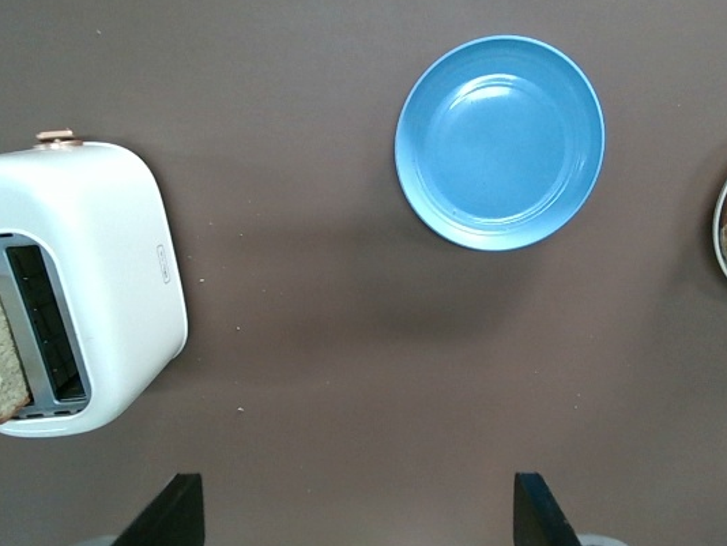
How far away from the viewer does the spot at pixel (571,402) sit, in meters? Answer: ~0.598 meters.
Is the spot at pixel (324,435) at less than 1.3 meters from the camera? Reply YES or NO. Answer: YES.
